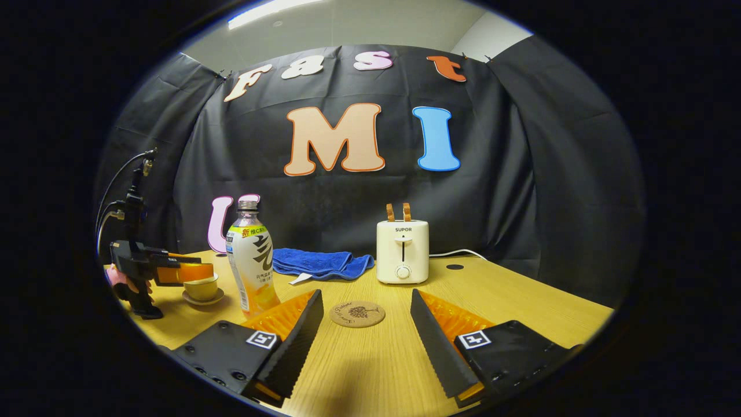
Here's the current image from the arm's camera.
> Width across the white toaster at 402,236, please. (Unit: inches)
5.2 inches
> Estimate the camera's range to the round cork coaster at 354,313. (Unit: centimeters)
30.3 centimeters
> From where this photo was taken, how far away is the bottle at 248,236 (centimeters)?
20.0 centimeters
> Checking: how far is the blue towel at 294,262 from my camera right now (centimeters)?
58.8 centimeters
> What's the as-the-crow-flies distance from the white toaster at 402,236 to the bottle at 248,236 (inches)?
13.2 inches
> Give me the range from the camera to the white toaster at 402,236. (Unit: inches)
17.3 inches
